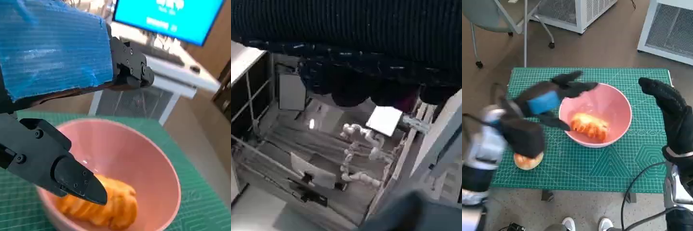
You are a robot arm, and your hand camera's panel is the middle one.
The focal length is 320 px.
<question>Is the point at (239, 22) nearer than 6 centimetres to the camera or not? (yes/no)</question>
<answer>no</answer>
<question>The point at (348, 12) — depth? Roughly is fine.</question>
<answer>8 centimetres</answer>
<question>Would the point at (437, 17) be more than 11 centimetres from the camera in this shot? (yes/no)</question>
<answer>no</answer>
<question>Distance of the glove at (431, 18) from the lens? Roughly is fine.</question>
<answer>8 centimetres</answer>
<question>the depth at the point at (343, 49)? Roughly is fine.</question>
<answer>9 centimetres</answer>
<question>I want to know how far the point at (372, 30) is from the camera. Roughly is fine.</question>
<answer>8 centimetres</answer>
